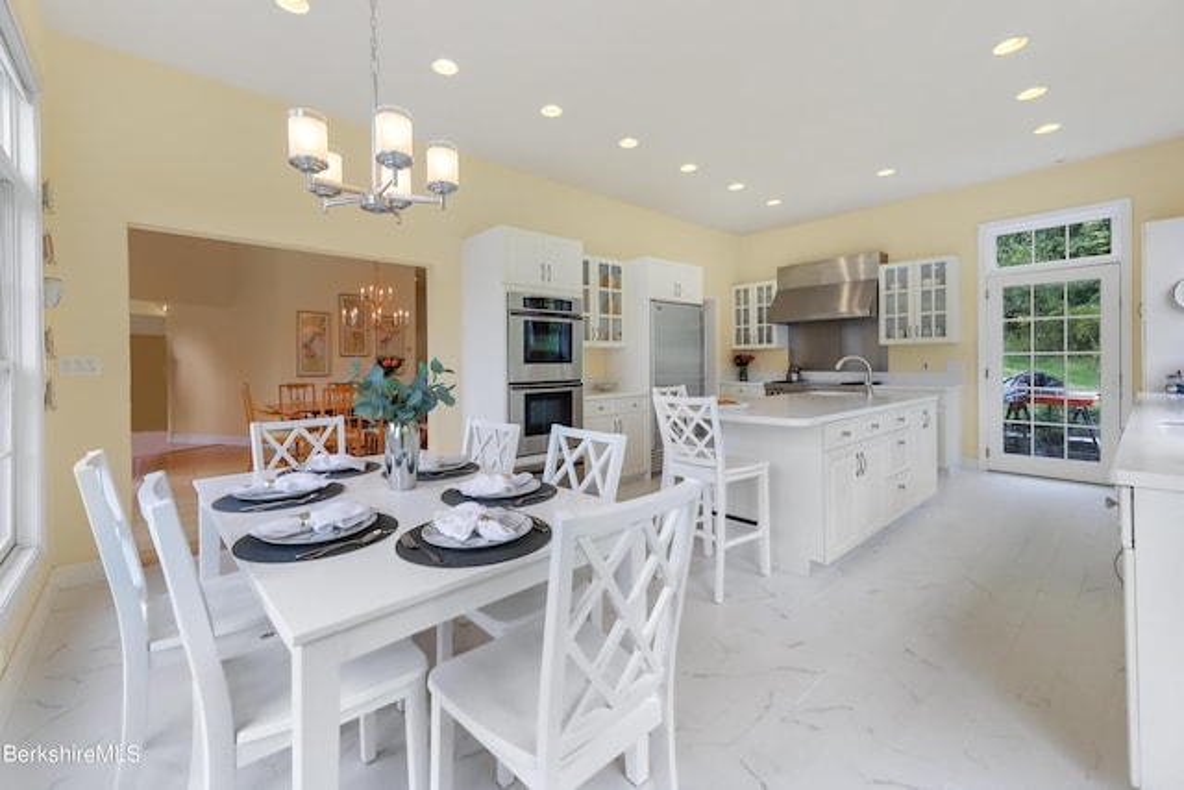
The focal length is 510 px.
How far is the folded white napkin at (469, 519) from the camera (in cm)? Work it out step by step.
Opposite edges: (433, 523), (511, 524)
Actual span ≈ 20.3 cm
Apparent span = √((511 − 433)² + (524 − 523)²) = 78 px
Depth = focal length × actual span ÷ apparent span = 510 × 20.3 ÷ 78 = 132.7 cm
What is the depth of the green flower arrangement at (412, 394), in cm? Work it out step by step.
Opposite edges: (354, 396), (455, 388)
Actual span ≈ 35.2 cm
Apparent span = √((455 − 354)² + (396 − 388)²) = 101 px
Depth = focal length × actual span ÷ apparent span = 510 × 35.2 ÷ 101 = 177.7 cm
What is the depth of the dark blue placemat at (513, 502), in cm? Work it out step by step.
Opposite edges: (441, 501), (557, 493)
Actual span ≈ 39.0 cm
Apparent span = √((557 − 441)² + (501 − 493)²) = 116 px
Depth = focal length × actual span ÷ apparent span = 510 × 39.0 ÷ 116 = 171.5 cm
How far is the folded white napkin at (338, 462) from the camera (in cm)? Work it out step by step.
Opposite edges: (303, 464), (366, 464)
Actual span ≈ 27.0 cm
Apparent span = 366 − 303 = 63 px
Depth = focal length × actual span ÷ apparent span = 510 × 27.0 ÷ 63 = 218.6 cm
